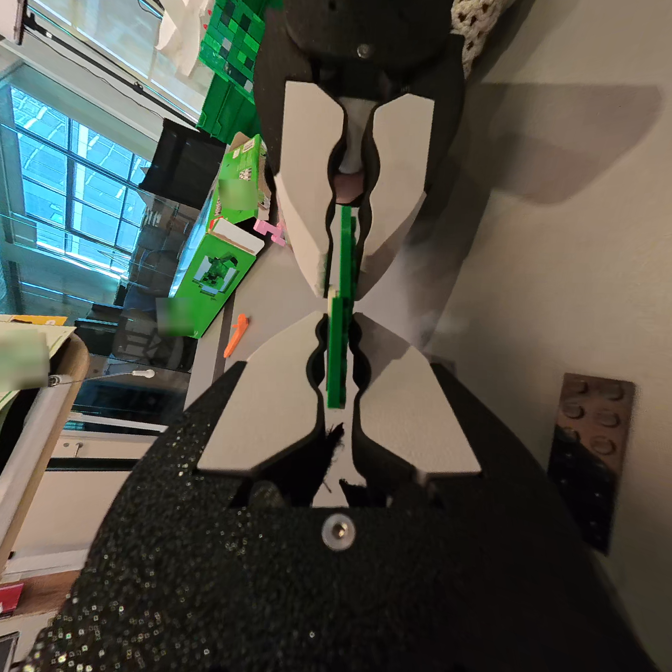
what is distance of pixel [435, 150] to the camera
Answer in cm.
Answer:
Approximately 12 cm.
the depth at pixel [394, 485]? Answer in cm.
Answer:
Approximately 7 cm.
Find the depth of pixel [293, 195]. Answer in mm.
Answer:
Approximately 121 mm.
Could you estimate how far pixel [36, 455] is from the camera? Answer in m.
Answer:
Approximately 0.27 m.
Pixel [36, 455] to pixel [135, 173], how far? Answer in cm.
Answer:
Approximately 519 cm.
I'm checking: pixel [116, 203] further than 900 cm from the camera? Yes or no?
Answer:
No.
